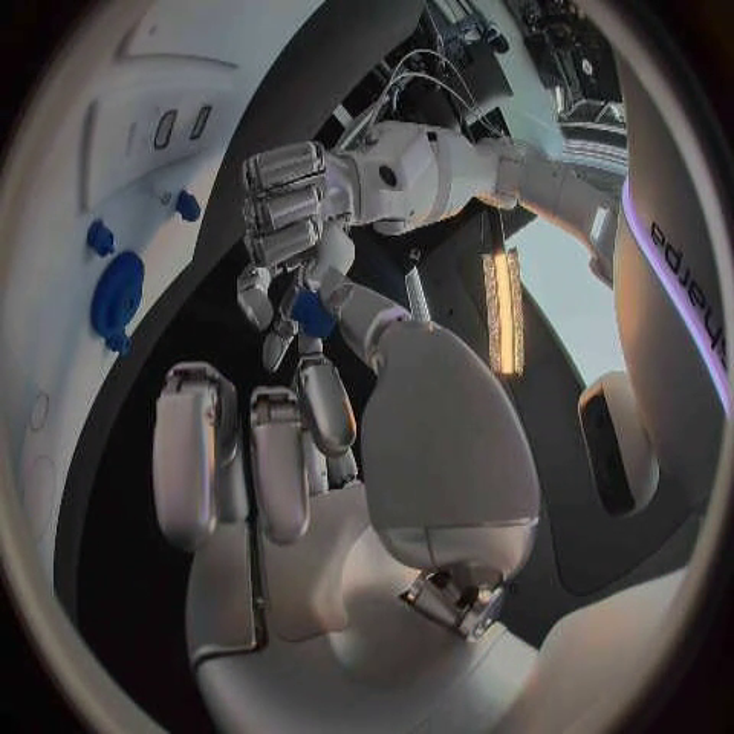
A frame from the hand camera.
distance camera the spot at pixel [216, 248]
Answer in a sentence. In camera coordinates, the spot at pixel [216, 248] has a depth of 31.6 cm.
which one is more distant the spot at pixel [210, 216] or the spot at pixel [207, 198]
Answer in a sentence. Comparing the spot at pixel [210, 216] with the spot at pixel [207, 198], the object at greater depth is the spot at pixel [210, 216].
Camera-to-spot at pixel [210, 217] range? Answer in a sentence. Measured from the camera, the spot at pixel [210, 217] is 21.9 cm away.
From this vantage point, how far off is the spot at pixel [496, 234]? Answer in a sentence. The estimated depth of the spot at pixel [496, 234] from the camera is 56.4 cm.
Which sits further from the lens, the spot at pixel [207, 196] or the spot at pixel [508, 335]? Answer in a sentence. Between the spot at pixel [508, 335] and the spot at pixel [207, 196], the object deeper in the scene is the spot at pixel [508, 335].
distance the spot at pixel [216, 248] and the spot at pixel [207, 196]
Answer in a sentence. A straight line from the spot at pixel [216, 248] to the spot at pixel [207, 196] would be 17.6 cm long.
